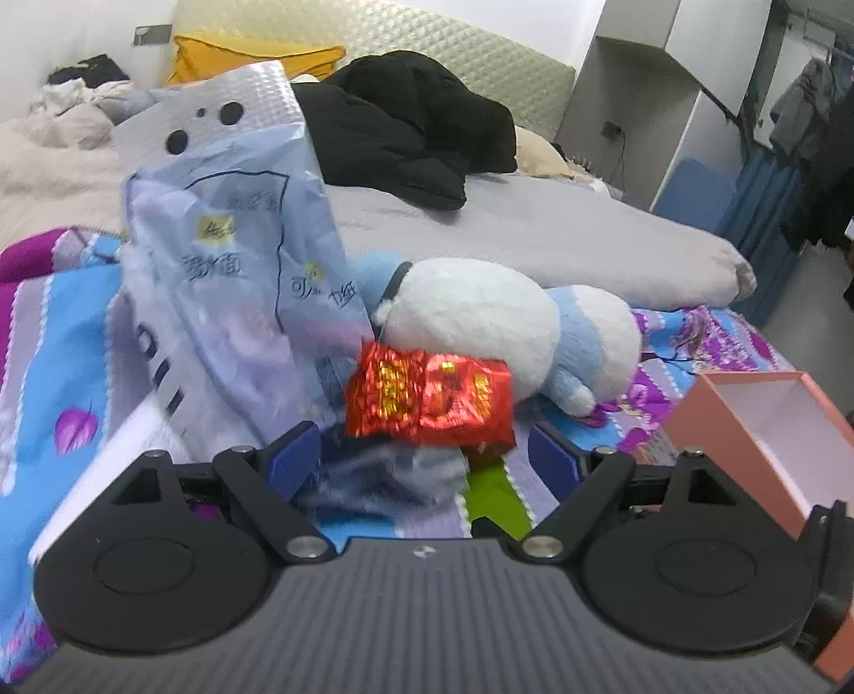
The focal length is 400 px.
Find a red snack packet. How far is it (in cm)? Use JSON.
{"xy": [416, 396], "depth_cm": 22.4}
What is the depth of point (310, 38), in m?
1.189
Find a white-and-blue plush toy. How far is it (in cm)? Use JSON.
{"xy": [567, 343], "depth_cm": 30.2}
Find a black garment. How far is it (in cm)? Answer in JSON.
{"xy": [393, 124], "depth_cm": 54.4}
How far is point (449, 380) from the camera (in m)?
0.239
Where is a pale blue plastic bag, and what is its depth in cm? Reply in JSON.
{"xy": [253, 319], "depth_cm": 22.0}
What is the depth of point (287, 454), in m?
0.110
